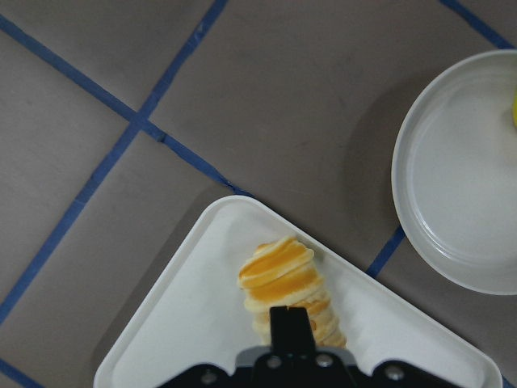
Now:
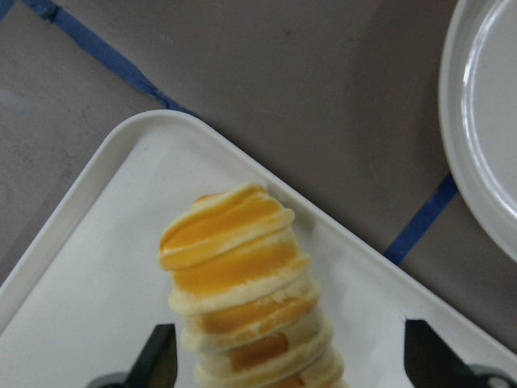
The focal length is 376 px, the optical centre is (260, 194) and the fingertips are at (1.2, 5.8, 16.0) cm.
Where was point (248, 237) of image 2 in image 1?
[291, 268]
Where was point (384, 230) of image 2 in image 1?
[366, 257]
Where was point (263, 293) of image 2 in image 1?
[301, 298]
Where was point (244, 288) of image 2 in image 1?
[291, 296]
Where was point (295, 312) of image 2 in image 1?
[318, 308]
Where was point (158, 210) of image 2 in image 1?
[231, 252]
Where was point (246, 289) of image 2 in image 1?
[292, 297]
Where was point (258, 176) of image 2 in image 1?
[291, 231]
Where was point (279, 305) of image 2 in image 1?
[310, 304]
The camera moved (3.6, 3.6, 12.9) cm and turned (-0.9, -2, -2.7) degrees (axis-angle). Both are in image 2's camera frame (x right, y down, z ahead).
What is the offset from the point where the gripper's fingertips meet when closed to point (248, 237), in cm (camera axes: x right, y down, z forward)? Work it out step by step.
In image 1: (291, 268)
Lens distortion: small
Without the rotation = (291, 268) rotated by (0.9, 2, 2.7) degrees = (301, 264)
Disparity in x = 301 - 248 = 53 px
Pixels from centre = 301 - 260 = 41 px
Depth = (focal length * move right - pixels from centre * move ahead) / disparity = (376 * 3.6 - 41 * 12.9) / 53 = (1353.6 - 528.9) / 53 = 824.7 / 53 = 15.6 cm
Right of the camera = (x - centre x) * depth / focal length = (248 - 260) * 15.6 / 376 = -0.5 cm
Down from the camera = (y - centre y) * depth / focal length = (237 - 194) * 15.6 / 376 = 1.8 cm
Offset = (right, down, depth) - fingertips = (-0.5, 1.8, 15.6) - (1.2, 5.8, 16.0) = (-1.7, -4.0, -0.4) cm
Between the fingers? no
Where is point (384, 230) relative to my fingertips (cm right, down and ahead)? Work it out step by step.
In image 1: (366, 257)
Lens distortion: small
Without the rotation = (366, 257) rotated by (0.9, 2, 2.7) degrees = (377, 257)
Disparity in y = 257 - 230 = 27 px
Pixels from centre = 257 - 194 = 63 px
Depth = (focal length * move down - pixels from centre * move ahead) / disparity = (376 * 3.6 - 63 * 12.9) / 27 = (1353.6 - 812.7) / 27 = 540.9 / 27 = 20.0 cm
Right of the camera = (x - centre x) * depth / focal length = (384 - 260) * 20.0 / 376 = 6.6 cm
Down from the camera = (y - centre y) * depth / focal length = (230 - 194) * 20.0 / 376 = 1.9 cm
Offset = (right, down, depth) - fingertips = (6.6, 1.9, 20.0) - (1.2, 5.8, 16.0) = (5.4, -3.9, 4.0) cm
Between the fingers? no
